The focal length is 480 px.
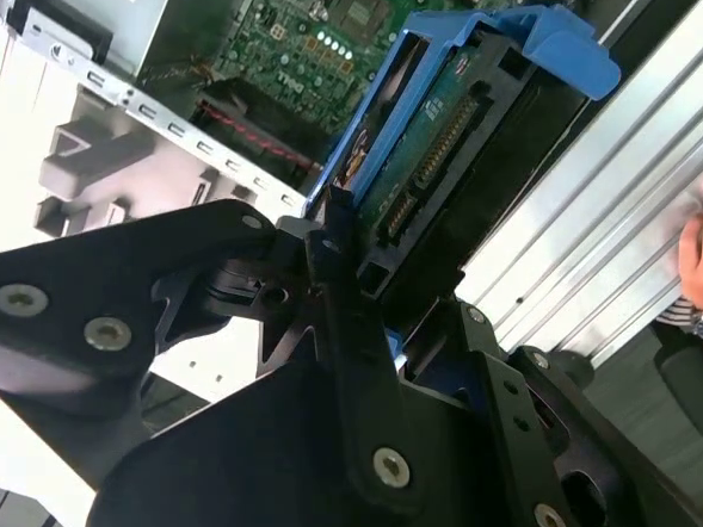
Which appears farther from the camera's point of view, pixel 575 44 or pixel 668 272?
pixel 668 272

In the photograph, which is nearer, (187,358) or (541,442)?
(541,442)

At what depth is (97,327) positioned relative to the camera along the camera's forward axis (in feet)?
0.222

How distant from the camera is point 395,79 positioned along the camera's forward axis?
0.179 metres

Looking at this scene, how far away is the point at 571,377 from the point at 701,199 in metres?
0.241

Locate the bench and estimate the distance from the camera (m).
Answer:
(615, 194), 0.485 m

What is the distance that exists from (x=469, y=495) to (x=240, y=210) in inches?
3.10

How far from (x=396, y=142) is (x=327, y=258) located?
5.4 cm

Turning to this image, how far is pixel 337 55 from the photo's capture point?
0.430 metres

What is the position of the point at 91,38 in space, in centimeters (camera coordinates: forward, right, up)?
(29.8, -16.6, 14.4)

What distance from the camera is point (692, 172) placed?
0.468 metres

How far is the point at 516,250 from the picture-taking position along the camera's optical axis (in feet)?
1.718

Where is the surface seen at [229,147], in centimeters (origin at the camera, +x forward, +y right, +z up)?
(32.6, -8.4, 8.0)

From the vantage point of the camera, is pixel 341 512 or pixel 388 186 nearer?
pixel 341 512

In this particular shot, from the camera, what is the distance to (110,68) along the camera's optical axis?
1.029 ft

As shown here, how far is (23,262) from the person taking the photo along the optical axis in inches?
2.80

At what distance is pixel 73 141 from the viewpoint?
1.511ft

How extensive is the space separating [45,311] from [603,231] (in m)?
0.540
